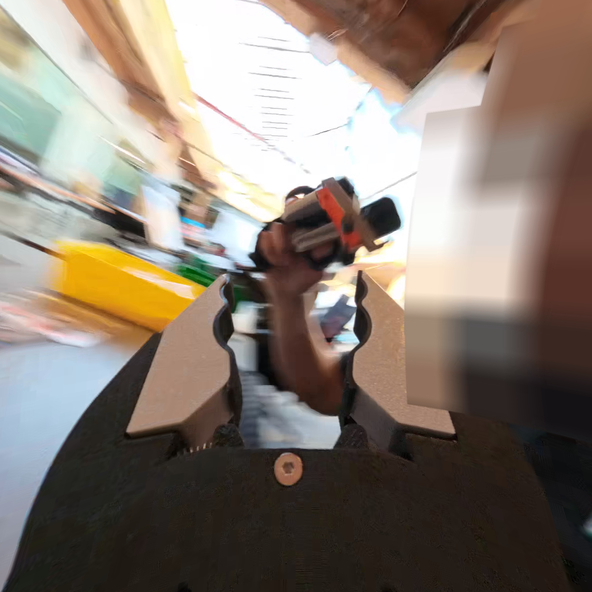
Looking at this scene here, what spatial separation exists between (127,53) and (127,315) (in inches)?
262.18

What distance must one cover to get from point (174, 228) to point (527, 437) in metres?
1.812

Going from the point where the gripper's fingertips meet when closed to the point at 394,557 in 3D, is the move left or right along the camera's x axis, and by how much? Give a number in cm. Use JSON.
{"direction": "right", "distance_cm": 1.6}

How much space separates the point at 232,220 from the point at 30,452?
413.3 centimetres

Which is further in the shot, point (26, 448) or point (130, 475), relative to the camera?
point (26, 448)

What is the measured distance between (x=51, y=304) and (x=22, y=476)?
391 millimetres

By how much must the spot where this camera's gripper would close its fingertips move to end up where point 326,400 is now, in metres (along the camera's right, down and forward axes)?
(0.053, 0.192, 0.267)

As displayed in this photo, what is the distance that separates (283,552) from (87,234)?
6.083 metres

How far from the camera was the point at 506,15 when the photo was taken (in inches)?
64.68

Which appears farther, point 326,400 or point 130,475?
point 326,400

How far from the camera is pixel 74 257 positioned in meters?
0.511

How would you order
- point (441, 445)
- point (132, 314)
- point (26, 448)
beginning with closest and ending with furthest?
point (441, 445) → point (26, 448) → point (132, 314)

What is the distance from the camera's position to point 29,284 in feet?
1.693

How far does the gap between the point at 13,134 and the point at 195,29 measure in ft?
11.855

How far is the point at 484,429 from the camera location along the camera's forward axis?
6.1 centimetres

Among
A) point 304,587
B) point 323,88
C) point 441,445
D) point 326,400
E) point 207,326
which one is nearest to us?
point 304,587

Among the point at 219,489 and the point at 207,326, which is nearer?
the point at 219,489

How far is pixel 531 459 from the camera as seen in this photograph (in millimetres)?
200

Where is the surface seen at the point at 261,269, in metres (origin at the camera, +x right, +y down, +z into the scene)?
(-0.040, -0.031, 0.291)

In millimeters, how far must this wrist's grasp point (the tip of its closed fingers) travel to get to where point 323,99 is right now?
6067

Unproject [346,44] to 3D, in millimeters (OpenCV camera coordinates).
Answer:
(418, -2098, 2070)

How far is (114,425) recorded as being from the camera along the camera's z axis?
0.062 metres

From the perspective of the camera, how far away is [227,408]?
7.1cm

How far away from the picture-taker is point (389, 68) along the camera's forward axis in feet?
7.086

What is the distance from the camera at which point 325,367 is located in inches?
16.65

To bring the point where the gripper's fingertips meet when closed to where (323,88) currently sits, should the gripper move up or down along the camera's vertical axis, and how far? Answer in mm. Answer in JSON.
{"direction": "up", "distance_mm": 3840}

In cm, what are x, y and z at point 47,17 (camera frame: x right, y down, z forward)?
(-375.7, -420.8, 375.2)
